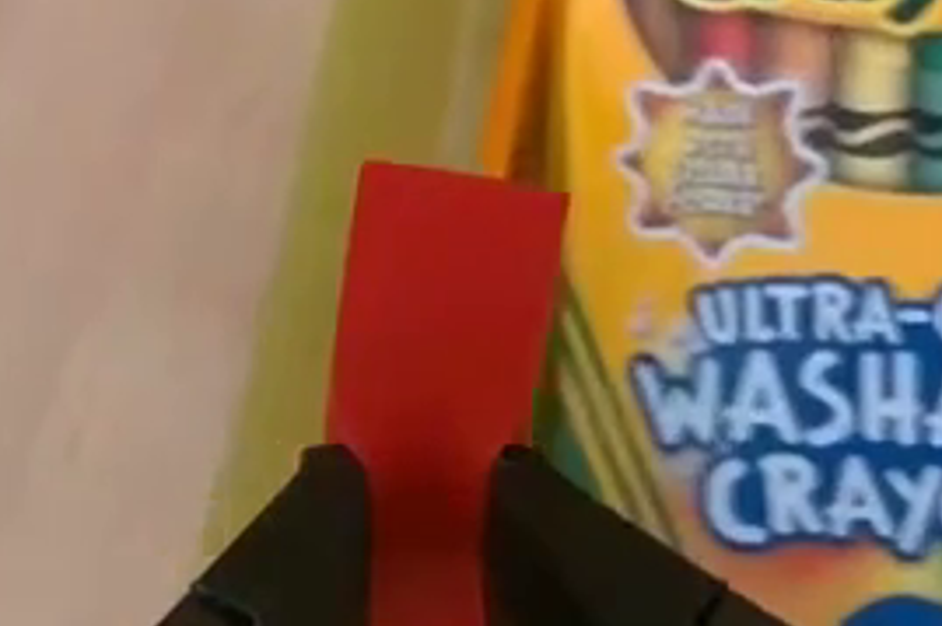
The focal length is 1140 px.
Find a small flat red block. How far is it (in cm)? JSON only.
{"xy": [449, 326], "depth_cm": 10.4}
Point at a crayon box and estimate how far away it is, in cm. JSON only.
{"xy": [929, 292], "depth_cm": 10.8}
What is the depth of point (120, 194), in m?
0.168
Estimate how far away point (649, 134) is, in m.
0.115
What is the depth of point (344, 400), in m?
0.104
